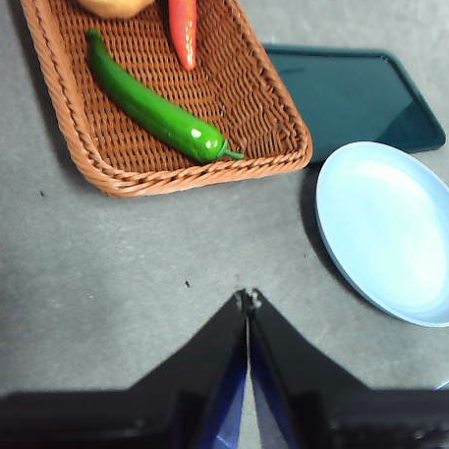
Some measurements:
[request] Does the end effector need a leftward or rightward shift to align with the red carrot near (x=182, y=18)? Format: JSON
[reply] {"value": "left"}
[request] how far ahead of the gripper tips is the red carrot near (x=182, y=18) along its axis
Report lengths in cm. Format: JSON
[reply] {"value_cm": 33.1}
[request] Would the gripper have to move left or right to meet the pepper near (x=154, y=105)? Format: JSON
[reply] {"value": "left"}
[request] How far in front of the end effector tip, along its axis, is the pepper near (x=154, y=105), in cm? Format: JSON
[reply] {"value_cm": 24.3}
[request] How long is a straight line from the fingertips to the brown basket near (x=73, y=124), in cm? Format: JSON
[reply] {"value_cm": 20.9}
